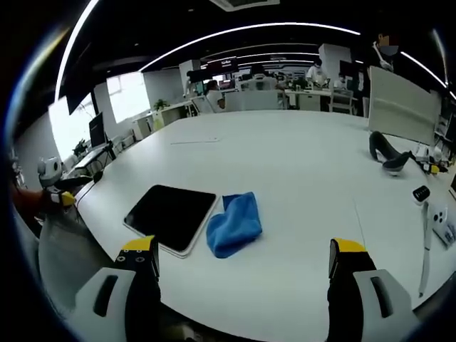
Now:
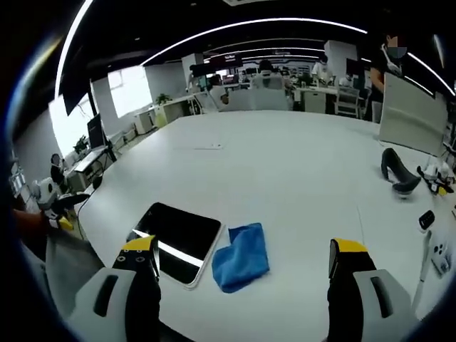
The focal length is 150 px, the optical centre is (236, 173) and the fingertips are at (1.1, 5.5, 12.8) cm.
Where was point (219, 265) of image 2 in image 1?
[213, 230]
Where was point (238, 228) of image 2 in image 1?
[231, 195]
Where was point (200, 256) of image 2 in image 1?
[194, 226]
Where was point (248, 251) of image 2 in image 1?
[241, 215]
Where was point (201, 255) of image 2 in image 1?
[196, 225]
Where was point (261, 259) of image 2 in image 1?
[254, 222]
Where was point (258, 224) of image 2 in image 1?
[251, 193]
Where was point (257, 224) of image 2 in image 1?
[250, 193]
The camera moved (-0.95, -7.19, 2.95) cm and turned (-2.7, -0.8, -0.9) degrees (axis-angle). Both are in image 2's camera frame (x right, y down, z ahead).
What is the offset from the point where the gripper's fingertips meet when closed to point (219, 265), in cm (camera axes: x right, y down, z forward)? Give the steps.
In image 1: (213, 230)
Lens distortion: too large to triangulate
Estimated depth ≈ 22.6 cm
Right of the camera ≈ -2.9 cm
Down from the camera ≈ 16.1 cm
Offset = (right, down, depth) - fingertips = (-2.9, 16.1, 22.6) - (1.1, 5.5, 12.8) = (-4.0, 10.6, 9.8) cm
Is that point where the fingertips would close? no
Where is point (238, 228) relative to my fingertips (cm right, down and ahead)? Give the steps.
In image 1: (231, 195)
Lens distortion: small
With the camera's turn undone = (231, 195) rotated by (2.7, 0.8, 0.9) degrees = (233, 188)
Shift in y = 188 - 228 = -40 px
Pixels from centre = 188 - 173 = 15 px
Depth = (focal length * move down - pixels from centre * move ahead) / shift = (150 * (-7.19) - 15 * 2.95) / (-40) = (-1078.5 - 44.25) / (-40) = -1122.75 / (-40) = 28.1 cm
Right of the camera ≈ 0.4 cm
Down from the camera ≈ 10.8 cm
Offset = (right, down, depth) - fingertips = (0.4, 10.8, 28.1) - (1.1, 5.5, 12.8) = (-0.7, 5.3, 15.3) cm
Is that point where the fingertips would close? no
